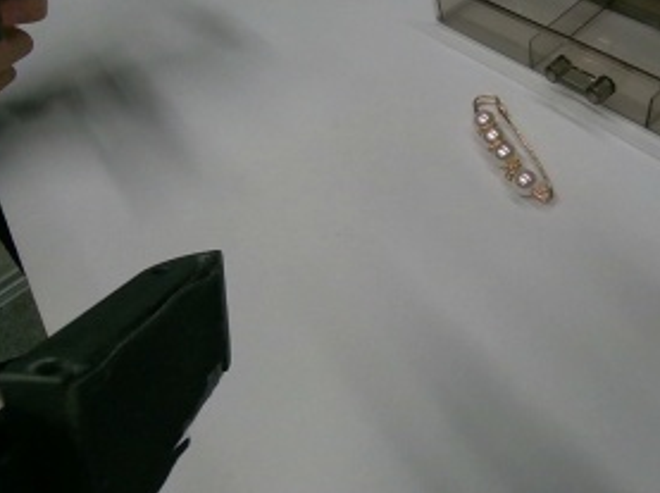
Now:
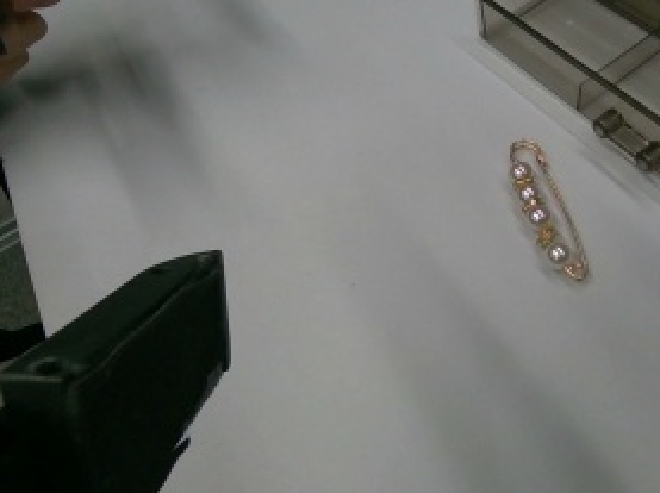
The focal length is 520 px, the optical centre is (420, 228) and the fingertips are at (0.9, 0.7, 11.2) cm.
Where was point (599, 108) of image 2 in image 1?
[549, 60]
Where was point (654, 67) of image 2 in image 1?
[595, 26]
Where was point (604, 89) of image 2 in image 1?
[551, 40]
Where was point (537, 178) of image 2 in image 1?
[499, 124]
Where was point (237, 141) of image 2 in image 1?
[219, 131]
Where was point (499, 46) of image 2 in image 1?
[456, 27]
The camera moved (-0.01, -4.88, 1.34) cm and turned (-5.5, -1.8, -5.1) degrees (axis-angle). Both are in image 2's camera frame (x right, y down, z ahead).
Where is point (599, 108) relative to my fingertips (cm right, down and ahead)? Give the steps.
Match in image 1: (549, 60)
Lens distortion: small
Without the rotation = (549, 60) rotated by (5.5, 1.8, 5.1) degrees = (589, 15)
Parallax in y = 15 - 108 = -93 px
Pixels from centre = 15 - 228 = -213 px
Depth = (focal length × move down - pixels from centre × move ahead) / parallax = (520 × (-4.88) - (-213) × 1.34) / (-93) = (-2537.6 - (-285.42)) / (-93) = -2252.18 / (-93) = 24.2 cm
Right of the camera = (x - centre x) × depth / focal length = (599 - 420) × 24.2 / 520 = 8.3 cm
Down from the camera = (y - centre y) × depth / focal length = (108 - 228) × 24.2 / 520 = -5.6 cm
From the fingertips = (right, down, depth) - fingertips = (8.3, -5.6, 24.2) - (0.9, 0.7, 11.2) = (7.4, -6.3, 13.0) cm
Between the fingers? no
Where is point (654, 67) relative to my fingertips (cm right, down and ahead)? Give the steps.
Match in image 1: (595, 26)
Lens distortion: small
Without the rotation = (595, 26) rotated by (5.5, 1.8, 5.1) degrees = (642, -18)
Parallax in y = -18 - 67 = -85 px
Pixels from centre = -18 - 228 = -246 px
Depth = (focal length × move down - pixels from centre × move ahead) / parallax = (520 × (-4.88) - (-246) × 1.34) / (-85) = (-2537.6 - (-329.64)) / (-85) = -2207.96 / (-85) = 26.0 cm
Right of the camera = (x - centre x) × depth / focal length = (654 - 420) × 26.0 / 520 = 11.7 cm
Down from the camera = (y - centre y) × depth / focal length = (67 - 228) × 26.0 / 520 = -8.1 cm
From the fingertips = (right, down, depth) - fingertips = (11.7, -8.1, 26.0) - (0.9, 0.7, 11.2) = (10.8, -8.8, 14.8) cm
Between the fingers? no
